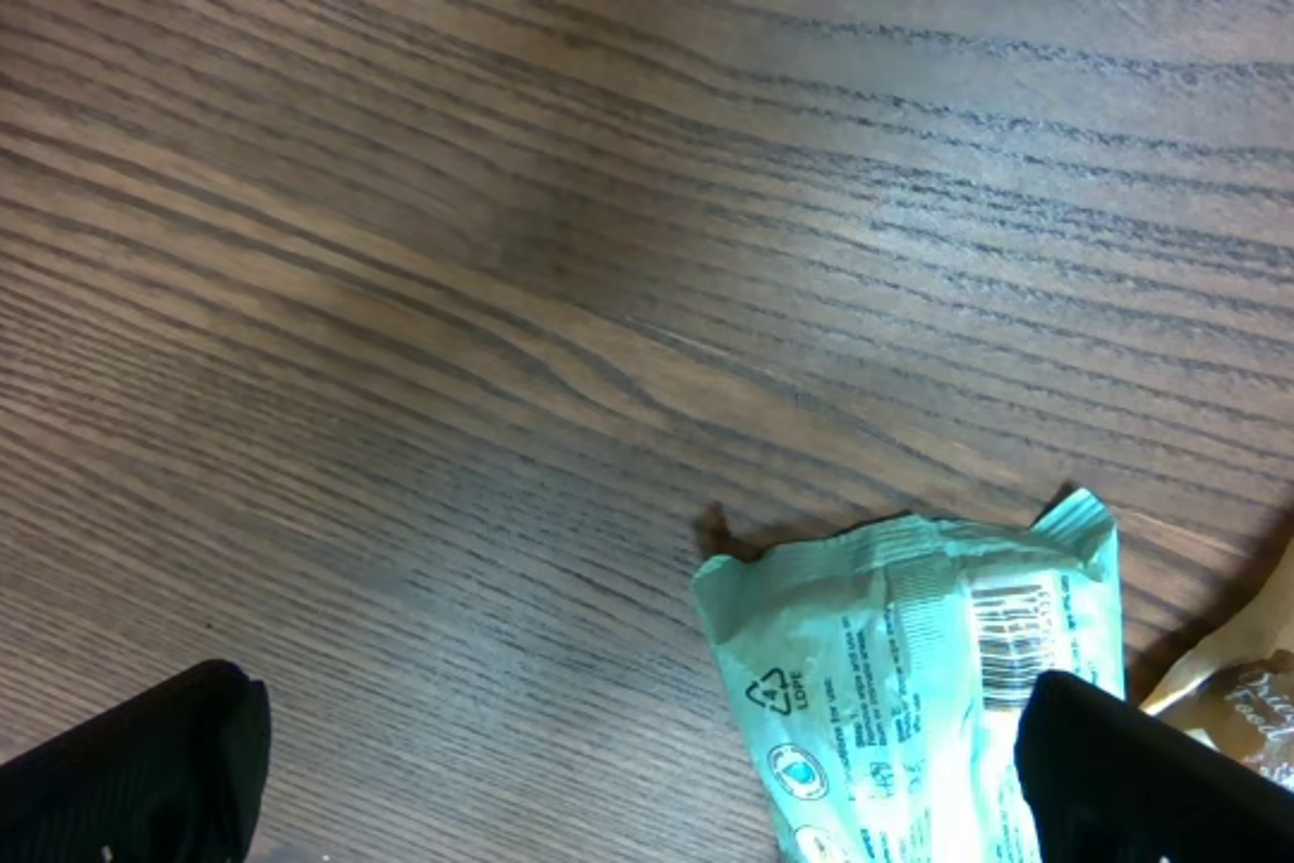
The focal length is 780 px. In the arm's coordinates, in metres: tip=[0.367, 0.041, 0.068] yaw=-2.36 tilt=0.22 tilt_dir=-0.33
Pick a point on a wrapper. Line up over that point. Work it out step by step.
Wrapper: at (914, 696)
Spot straight below the gripper: (657, 502)
Error right in the image: about 0.051 m
Error up in the image: about -0.027 m
Image right, in the arm's axes = (cos(yaw), sin(yaw)) = (cos(-2.36), sin(-2.36)) = (-0.710, -0.704)
Image up, in the arm's axes = (-sin(yaw), cos(yaw)) = (0.704, -0.710)
Move = error right * image right + error up * image up = 0.051 * (-0.710, -0.704) + (-0.027) * (0.704, -0.710) = (-0.055, -0.017) m
Target = tip + move = (0.367, 0.041) + (-0.055, -0.017) = (0.312, 0.024) m
Distance to move = sqrt((-0.055)^2 + (-0.017)^2) = 0.058 m
Lined up to begin with (within 0.02 m)? 0.058 >= 0.02, so no
